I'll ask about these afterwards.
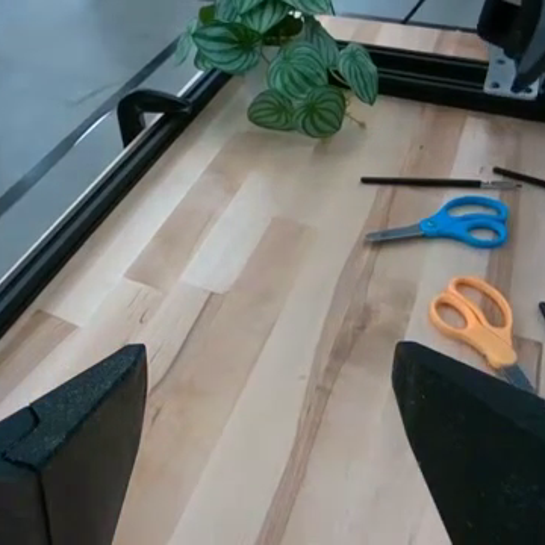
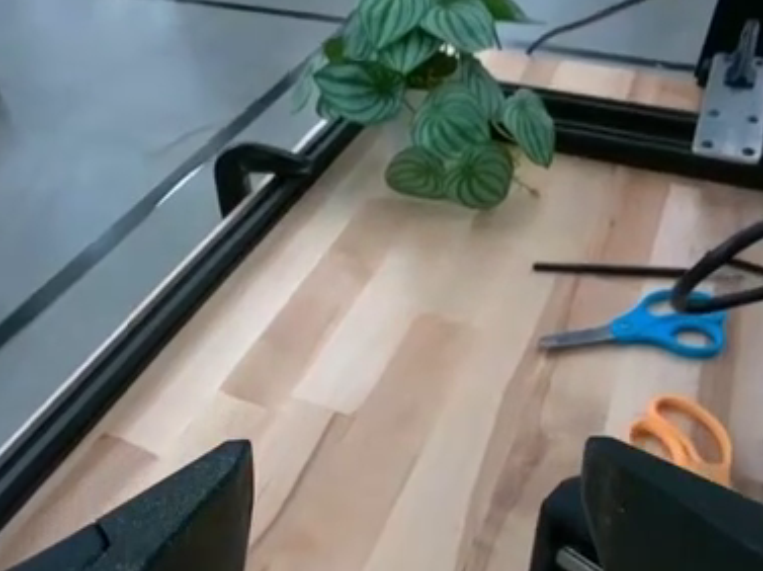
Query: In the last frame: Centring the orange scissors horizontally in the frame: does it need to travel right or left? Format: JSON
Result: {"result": "left"}
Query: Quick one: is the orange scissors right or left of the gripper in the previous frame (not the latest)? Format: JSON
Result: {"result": "right"}
